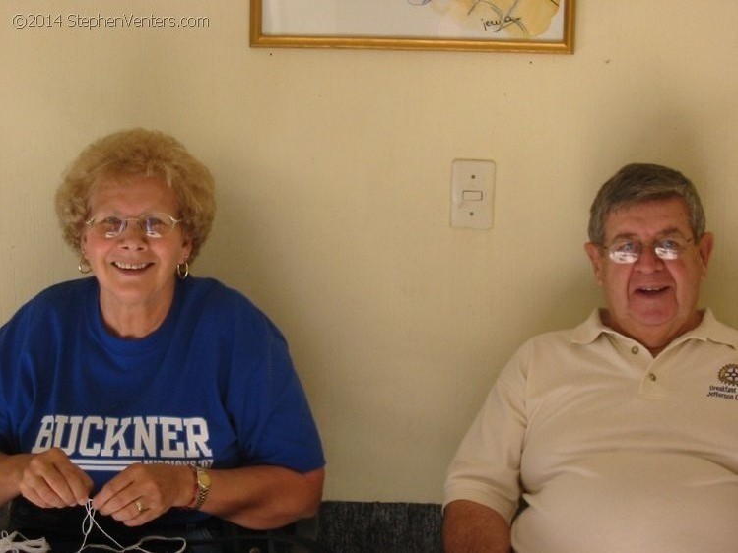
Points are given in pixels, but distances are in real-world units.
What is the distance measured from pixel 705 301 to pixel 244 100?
103 centimetres

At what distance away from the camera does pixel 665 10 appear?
1800mm

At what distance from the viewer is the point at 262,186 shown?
6.21ft

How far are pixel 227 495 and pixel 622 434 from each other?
70 centimetres

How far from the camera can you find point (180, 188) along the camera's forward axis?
165 cm

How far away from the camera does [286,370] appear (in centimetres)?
166

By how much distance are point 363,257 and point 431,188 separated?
0.20 metres

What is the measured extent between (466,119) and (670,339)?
0.58m

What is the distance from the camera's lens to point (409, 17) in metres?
1.80

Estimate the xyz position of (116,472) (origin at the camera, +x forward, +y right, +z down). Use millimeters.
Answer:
(1593, -439, 342)

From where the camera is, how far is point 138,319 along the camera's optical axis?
1.65 meters

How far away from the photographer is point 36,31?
1.86 meters

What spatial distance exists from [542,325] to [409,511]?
485 millimetres

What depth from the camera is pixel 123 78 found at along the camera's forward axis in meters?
1.88

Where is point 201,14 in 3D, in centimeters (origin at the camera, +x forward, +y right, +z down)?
(185, -34, -53)

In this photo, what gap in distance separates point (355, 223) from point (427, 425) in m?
0.45

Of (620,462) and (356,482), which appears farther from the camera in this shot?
(356,482)

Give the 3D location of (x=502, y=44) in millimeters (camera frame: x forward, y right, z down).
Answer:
(1800, 261, -456)

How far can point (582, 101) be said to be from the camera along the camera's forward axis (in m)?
1.83
